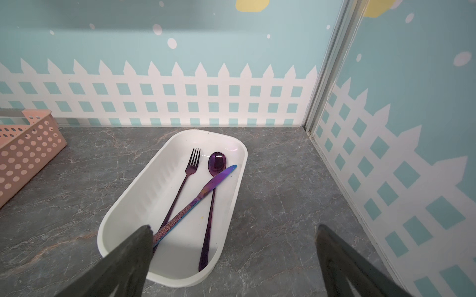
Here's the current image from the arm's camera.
In an image editor, if I drag the fork near <192, 166> horizontally until it overlaps the gripper, which direction, left or right, do I drag? Return JSON.

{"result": "right"}

Which sideways direction, left or right, would not bring the gripper nearer to the fork near <192, 166> as the camera sees it? Return JSON.

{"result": "right"}

